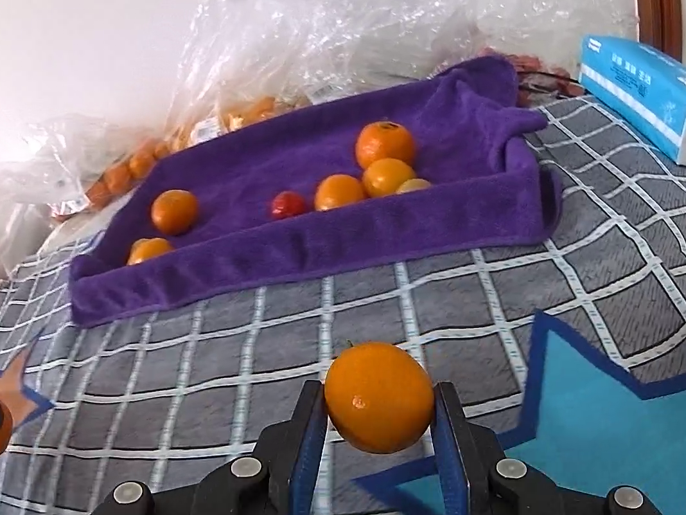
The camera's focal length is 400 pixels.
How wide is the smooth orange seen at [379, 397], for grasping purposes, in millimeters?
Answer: Approximately 30 mm.
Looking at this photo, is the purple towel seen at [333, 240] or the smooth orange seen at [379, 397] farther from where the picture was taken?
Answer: The purple towel.
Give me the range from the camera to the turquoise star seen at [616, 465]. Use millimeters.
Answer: Approximately 114 mm.
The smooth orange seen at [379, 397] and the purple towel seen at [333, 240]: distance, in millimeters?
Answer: Approximately 125 mm.
